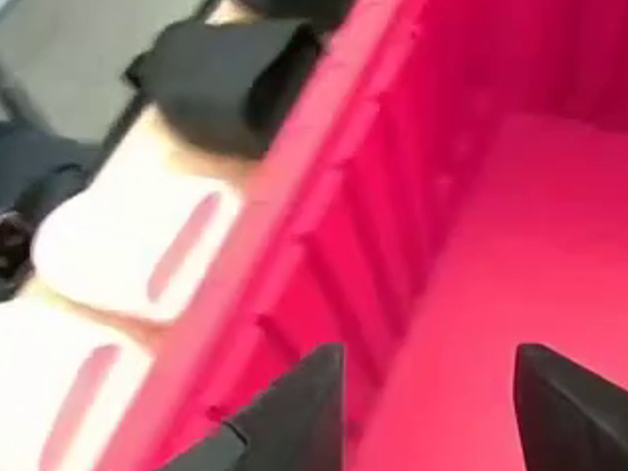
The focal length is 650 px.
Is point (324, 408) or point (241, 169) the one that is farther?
point (241, 169)

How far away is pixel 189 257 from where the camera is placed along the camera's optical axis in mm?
438

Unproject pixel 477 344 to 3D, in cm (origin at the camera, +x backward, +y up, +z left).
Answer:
(-36.2, -6.3, -9.4)

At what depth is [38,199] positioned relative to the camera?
496mm

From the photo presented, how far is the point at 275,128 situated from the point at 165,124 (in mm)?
116

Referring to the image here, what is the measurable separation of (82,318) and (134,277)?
71 mm

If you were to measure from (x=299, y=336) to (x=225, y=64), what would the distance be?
279 mm

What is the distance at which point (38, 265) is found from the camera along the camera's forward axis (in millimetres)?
459

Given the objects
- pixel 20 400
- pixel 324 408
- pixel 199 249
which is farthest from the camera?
pixel 199 249

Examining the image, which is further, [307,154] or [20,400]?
[20,400]

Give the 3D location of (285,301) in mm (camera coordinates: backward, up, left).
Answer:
(-219, -22, 9)

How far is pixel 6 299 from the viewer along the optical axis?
0.481 meters

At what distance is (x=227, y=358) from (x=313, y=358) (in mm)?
117

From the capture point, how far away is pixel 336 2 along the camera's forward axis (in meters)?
0.495

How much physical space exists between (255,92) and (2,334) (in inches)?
8.77

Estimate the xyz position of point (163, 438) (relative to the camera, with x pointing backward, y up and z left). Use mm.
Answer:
(-188, -59, 43)

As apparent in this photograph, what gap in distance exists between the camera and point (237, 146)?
18.35 inches

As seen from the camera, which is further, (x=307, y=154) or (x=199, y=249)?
(x=199, y=249)

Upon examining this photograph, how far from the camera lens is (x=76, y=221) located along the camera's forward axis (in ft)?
1.531

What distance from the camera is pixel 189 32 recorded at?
1.694ft

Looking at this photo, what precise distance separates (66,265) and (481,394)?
28.4 centimetres

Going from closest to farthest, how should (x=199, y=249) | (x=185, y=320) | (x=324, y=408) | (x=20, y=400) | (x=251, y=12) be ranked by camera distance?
1. (x=324, y=408)
2. (x=185, y=320)
3. (x=20, y=400)
4. (x=199, y=249)
5. (x=251, y=12)

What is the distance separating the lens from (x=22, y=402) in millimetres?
363
